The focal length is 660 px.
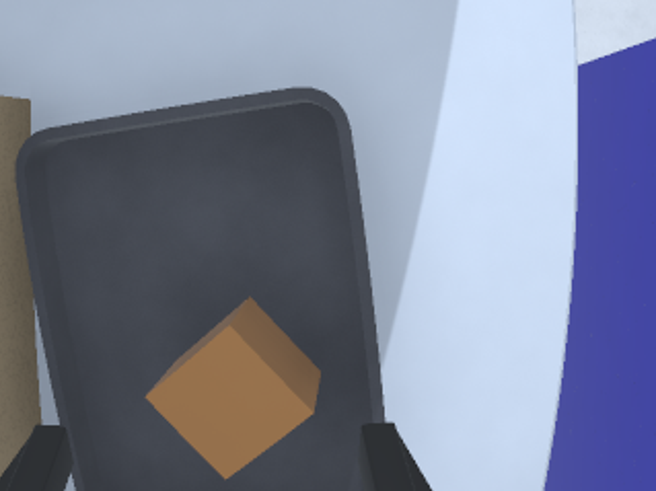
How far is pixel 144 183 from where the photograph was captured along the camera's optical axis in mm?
283

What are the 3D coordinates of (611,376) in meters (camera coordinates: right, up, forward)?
(0.290, -0.139, 0.626)

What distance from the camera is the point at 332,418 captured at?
0.296 m

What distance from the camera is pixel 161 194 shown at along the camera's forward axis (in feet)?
0.931

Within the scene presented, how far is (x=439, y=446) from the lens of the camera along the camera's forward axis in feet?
0.983

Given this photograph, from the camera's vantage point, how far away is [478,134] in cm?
27.7

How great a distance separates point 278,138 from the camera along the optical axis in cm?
27.8

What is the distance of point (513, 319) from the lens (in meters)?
0.289

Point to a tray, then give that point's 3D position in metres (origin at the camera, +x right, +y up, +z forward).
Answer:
[169,276], at (-0.070, -0.014, 0.289)

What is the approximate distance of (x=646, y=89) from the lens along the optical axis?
54.2cm

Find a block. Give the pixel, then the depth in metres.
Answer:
[237,389], 0.247 metres
